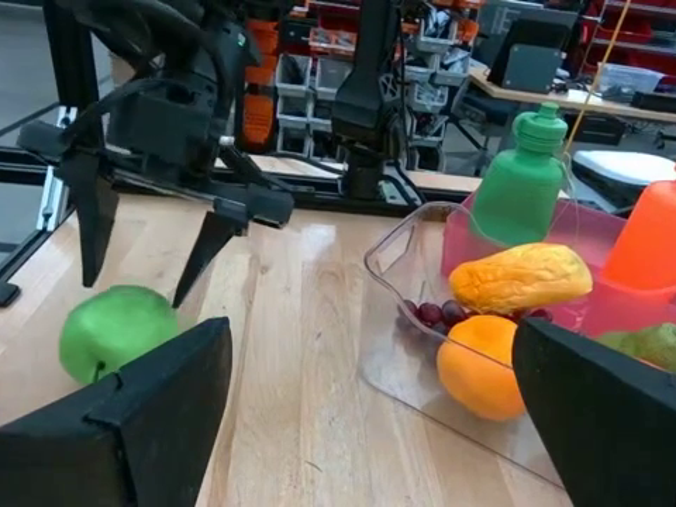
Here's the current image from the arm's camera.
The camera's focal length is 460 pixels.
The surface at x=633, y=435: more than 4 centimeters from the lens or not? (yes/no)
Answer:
yes
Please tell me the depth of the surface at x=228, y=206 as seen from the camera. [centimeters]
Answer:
30.1 centimeters
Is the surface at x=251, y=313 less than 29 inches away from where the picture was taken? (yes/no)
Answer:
yes
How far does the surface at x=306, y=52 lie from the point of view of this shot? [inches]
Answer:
86.2 inches
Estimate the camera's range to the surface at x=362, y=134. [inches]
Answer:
22.5 inches
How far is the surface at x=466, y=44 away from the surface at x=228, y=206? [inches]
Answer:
81.7 inches
